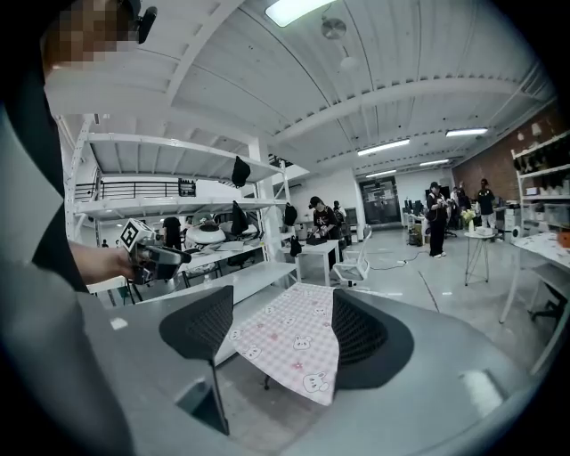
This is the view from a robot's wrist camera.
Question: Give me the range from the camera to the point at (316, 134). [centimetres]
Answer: 233.7 centimetres

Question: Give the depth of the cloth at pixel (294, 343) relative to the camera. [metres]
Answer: 0.469 metres

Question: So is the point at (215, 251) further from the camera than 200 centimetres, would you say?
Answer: No

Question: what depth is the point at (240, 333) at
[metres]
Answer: 0.546 metres

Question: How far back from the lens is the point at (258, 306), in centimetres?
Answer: 135.1 centimetres

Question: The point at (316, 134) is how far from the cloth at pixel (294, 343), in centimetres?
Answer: 302.0 centimetres

